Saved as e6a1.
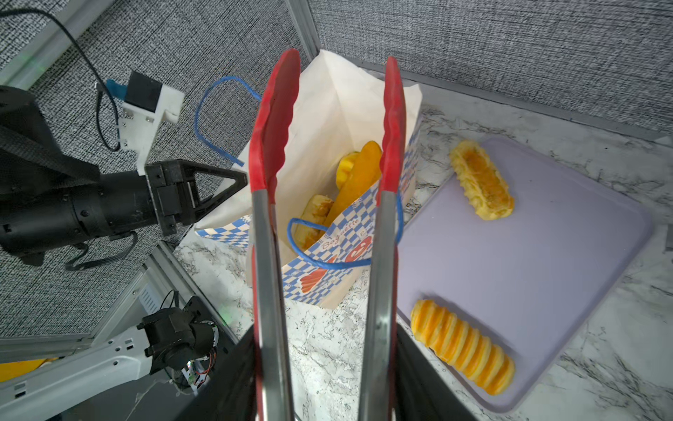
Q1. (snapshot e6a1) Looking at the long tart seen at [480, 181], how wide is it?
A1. Close to 6.7 centimetres.

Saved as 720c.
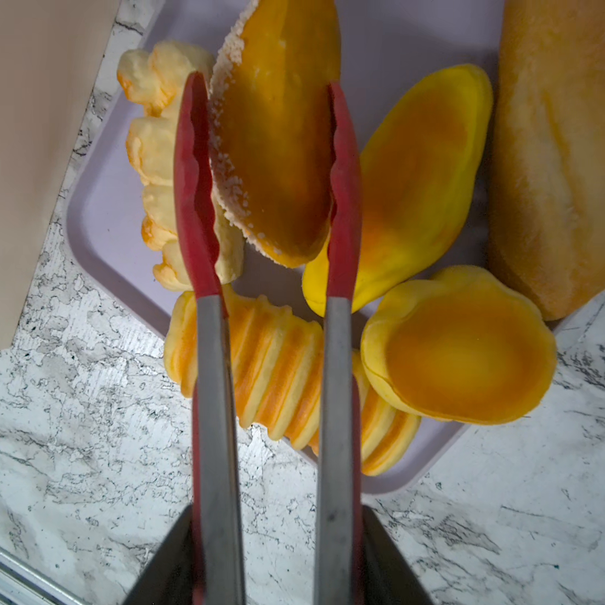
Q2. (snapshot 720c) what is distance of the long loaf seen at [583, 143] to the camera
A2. The long loaf seen at [583, 143] sits about 14.6 centimetres away.

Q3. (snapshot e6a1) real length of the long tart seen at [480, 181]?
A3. It's about 14.4 centimetres long.

